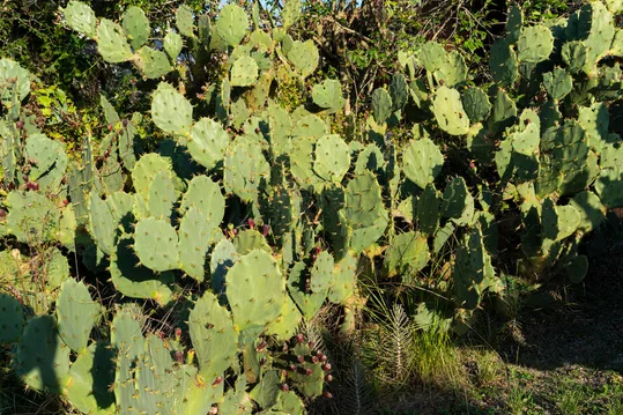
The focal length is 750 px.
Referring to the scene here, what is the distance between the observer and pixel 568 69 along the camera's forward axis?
17.3 ft

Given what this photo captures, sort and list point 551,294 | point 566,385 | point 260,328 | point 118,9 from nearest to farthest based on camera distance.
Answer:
point 260,328
point 566,385
point 551,294
point 118,9

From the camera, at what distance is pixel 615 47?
546cm

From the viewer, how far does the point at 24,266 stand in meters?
4.53

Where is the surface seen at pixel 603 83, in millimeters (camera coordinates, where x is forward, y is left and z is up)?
(5342, -2077, 878)

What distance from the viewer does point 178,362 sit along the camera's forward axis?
3138mm

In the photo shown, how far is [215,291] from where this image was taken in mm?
3579

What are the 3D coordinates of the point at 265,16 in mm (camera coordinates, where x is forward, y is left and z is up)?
(7721, 474, 1957)

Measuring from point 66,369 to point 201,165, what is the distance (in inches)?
80.6

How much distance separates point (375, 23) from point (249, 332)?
508cm

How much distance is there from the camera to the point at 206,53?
19.7 ft

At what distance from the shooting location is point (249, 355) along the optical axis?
11.7ft

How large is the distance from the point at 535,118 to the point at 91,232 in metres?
2.88

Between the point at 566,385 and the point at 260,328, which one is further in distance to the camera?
the point at 566,385

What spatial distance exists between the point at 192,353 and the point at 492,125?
281 cm

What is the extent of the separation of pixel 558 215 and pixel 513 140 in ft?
1.80

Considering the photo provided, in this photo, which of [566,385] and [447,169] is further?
[447,169]

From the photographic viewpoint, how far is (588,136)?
5.01 meters

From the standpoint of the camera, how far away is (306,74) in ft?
20.3

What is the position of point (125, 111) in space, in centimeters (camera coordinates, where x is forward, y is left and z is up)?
(754, 186, 96)

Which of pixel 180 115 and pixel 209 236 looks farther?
pixel 180 115

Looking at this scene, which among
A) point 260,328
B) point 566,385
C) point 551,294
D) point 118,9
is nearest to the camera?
point 260,328

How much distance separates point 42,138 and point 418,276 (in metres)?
2.59
